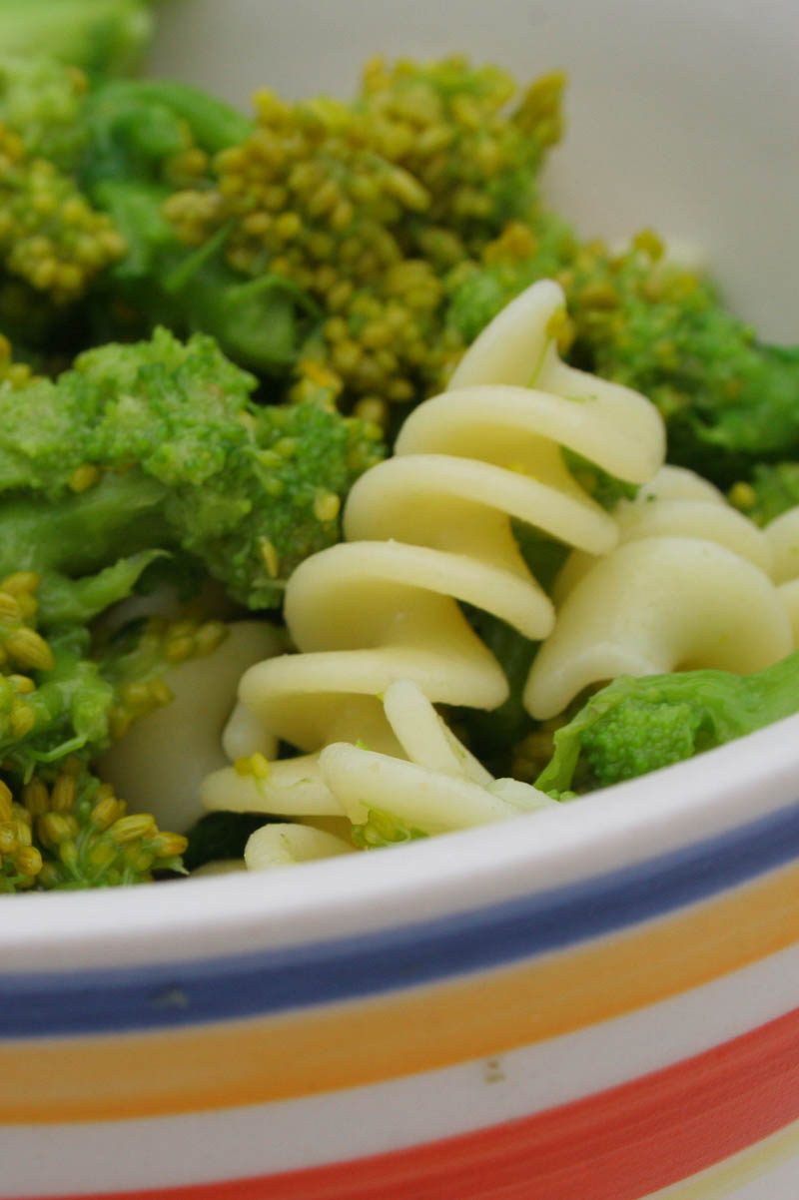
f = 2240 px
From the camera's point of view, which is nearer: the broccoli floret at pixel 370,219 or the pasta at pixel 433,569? The pasta, I think.
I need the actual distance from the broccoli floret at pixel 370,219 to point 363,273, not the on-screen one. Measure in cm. They're about 0.4 cm apart.
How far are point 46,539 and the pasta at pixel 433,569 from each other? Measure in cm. Just about 2.6 cm.
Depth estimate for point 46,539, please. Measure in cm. Depth: 14.9 cm.
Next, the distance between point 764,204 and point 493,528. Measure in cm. Roughly 5.5 cm.
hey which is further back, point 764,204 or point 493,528 Farther: point 764,204
